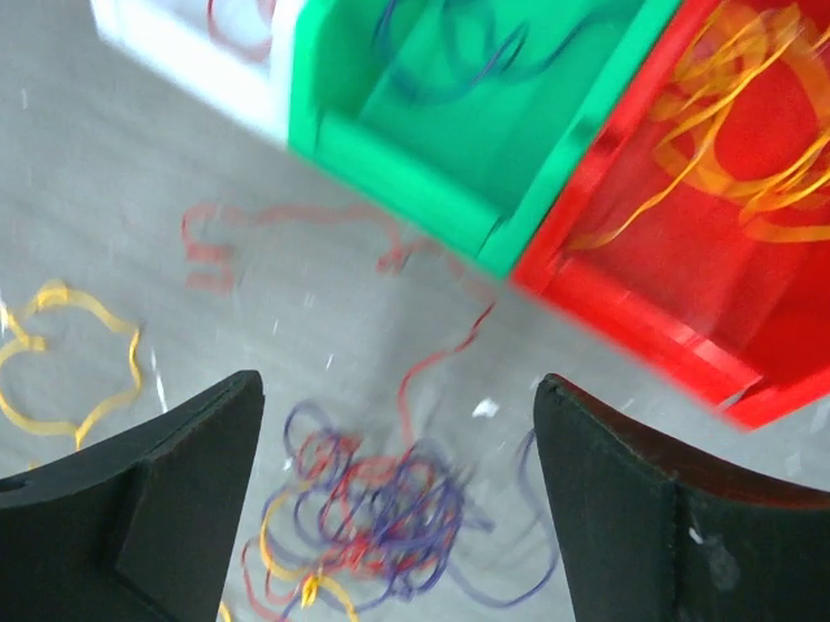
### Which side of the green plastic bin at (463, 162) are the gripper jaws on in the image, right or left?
left

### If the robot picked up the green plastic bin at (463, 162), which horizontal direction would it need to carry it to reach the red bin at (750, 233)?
right

